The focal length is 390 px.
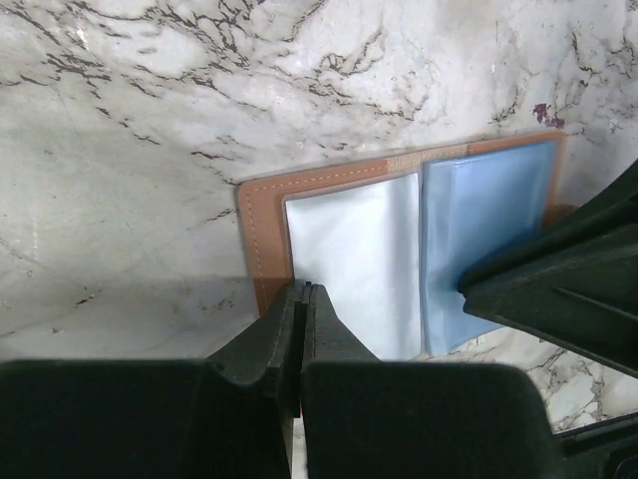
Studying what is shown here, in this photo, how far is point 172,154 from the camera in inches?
4.89

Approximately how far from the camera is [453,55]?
0.518 feet

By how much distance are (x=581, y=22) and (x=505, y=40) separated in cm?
4.9

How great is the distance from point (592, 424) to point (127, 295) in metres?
0.362

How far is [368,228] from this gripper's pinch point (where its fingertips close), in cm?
3.8

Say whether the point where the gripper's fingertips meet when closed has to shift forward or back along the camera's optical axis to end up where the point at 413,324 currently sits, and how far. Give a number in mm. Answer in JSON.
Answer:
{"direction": "forward", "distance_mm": 38}

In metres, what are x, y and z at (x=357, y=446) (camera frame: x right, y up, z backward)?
(0.003, -0.015, -0.030)

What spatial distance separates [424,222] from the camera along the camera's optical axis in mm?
172

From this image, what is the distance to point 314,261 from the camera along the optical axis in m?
0.154

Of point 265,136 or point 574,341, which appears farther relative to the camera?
point 574,341

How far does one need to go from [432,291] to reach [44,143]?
0.517 ft

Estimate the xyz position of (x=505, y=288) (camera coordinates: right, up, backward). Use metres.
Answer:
(0.079, -0.019, -0.167)

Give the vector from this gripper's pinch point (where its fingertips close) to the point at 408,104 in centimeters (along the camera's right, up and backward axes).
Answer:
(4.1, 7.5, -0.6)

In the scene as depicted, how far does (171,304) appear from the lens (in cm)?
13.8

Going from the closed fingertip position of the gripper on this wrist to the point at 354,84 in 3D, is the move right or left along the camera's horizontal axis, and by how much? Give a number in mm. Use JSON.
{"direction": "right", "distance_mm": 19}

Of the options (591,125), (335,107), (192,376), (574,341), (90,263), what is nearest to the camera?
(192,376)

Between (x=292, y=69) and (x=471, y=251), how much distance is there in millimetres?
114

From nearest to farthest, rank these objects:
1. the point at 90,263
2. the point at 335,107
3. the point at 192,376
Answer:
the point at 192,376, the point at 90,263, the point at 335,107

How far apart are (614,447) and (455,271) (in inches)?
12.09

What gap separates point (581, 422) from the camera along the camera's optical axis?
0.304 metres

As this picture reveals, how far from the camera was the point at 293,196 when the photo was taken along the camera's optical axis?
14.4 centimetres

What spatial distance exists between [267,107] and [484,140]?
0.104 meters

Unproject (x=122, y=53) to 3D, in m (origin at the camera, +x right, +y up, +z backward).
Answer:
(-0.057, 0.055, -0.111)

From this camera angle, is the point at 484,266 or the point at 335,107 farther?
the point at 484,266

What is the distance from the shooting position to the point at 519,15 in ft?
0.546

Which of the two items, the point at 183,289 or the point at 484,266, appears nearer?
the point at 183,289

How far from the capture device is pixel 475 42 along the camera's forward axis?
0.161 metres
